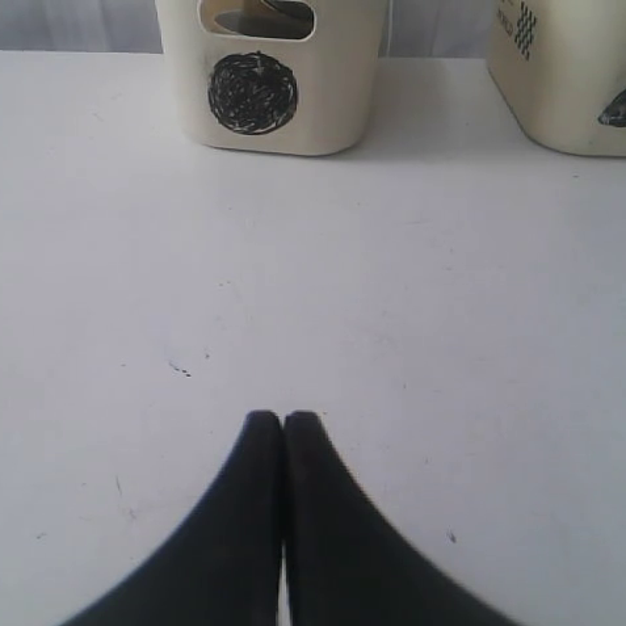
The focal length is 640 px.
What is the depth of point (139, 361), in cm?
33.2
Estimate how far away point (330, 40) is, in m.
0.435
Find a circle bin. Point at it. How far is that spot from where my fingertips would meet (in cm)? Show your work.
Where the fingertips would meet: pixel (282, 458), depth ≈ 12.0 cm
Circle bin: pixel (273, 75), depth ≈ 45.2 cm
Ahead = object depth − fingertip depth = 45.2 − 12.0 = 33.2 cm
Right of the fingertips ≈ -0.1 cm
Down from the fingertips ≈ -17.9 cm
Straight-line distance = √(ahead² + right² + down²) = √(33.2² + (-0.1)² + (-17.9)²) = 37.7 cm
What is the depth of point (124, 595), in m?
0.065
